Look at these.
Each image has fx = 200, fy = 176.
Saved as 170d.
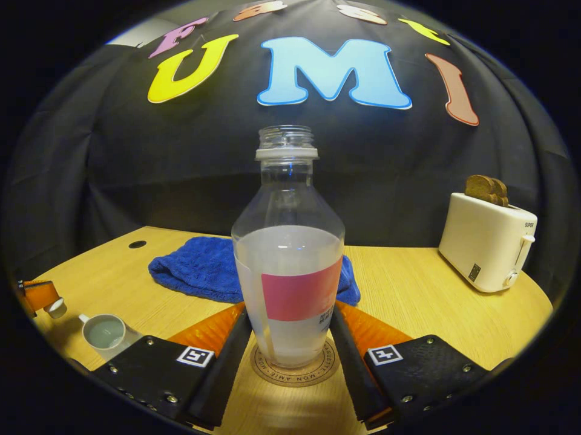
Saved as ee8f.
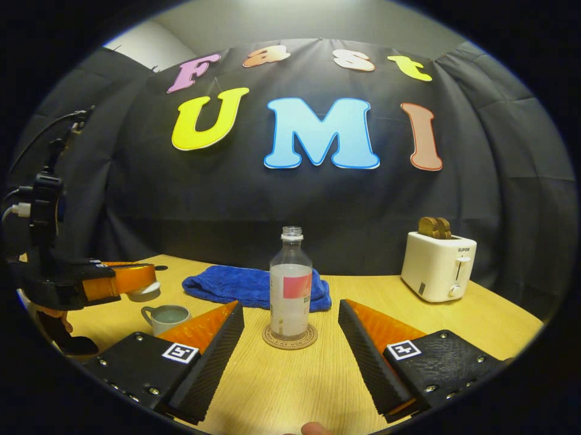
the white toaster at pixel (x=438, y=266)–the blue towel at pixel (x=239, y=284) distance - 42.2 centimetres.
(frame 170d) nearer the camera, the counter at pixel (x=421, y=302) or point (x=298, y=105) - The counter at pixel (x=421, y=302).
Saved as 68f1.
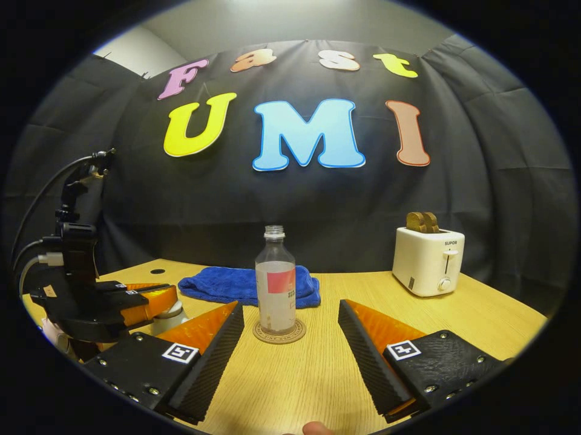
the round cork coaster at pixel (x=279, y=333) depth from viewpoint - 24.7 centimetres.
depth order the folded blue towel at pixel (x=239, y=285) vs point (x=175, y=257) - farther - Point (x=175, y=257).
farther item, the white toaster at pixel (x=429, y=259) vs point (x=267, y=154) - Point (x=267, y=154).
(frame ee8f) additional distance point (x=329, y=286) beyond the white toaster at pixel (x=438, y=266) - 18.4 centimetres.
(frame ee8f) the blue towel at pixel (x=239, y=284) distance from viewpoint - 39.7 centimetres.
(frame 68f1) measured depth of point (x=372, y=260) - 54.3 centimetres.
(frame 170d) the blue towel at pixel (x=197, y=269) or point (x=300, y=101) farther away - Point (x=300, y=101).
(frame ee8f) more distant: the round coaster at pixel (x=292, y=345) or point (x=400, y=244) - Point (x=400, y=244).
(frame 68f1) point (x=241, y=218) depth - 59.0 centimetres.
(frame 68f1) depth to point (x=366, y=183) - 53.9 centimetres.
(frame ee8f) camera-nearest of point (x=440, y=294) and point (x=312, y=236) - Point (x=440, y=294).
